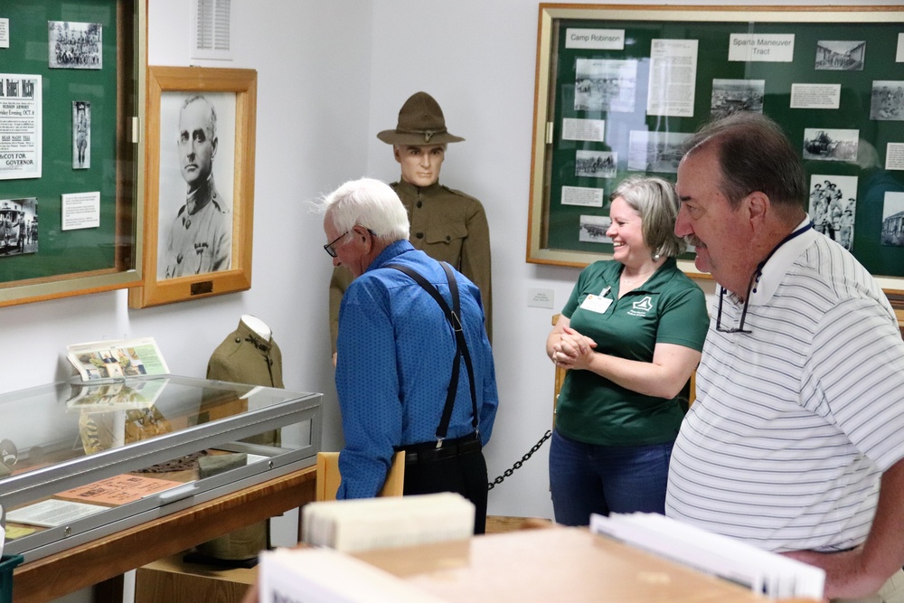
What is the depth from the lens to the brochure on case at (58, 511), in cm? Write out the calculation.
Edges: (9, 512), (100, 512)
Physical span across the line of sight ≈ 23.4 cm
Span in the image = 100 - 9 = 91 px
Focal length ≈ 1050 px
Distance from the camera = focal length * physical span / span in the image = 1050 * 23.4 / 91 = 270.0 cm
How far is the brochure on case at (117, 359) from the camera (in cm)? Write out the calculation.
Edges: (70, 363), (162, 355)
Physical span across the line of sight ≈ 31.8 cm
Span in the image = sqrt((162 - 70)^2 + (363 - 355)^2) = 92 px
Distance from the camera = focal length * physical span / span in the image = 1050 * 31.8 / 92 = 362.9 cm
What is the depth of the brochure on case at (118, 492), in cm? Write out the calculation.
Edges: (55, 496), (182, 482)
Physical span across the line of sight ≈ 35.5 cm
Span in the image = sqrt((182 - 55)^2 + (496 - 482)^2) = 128 px
Distance from the camera = focal length * physical span / span in the image = 1050 * 35.5 / 128 = 291.2 cm
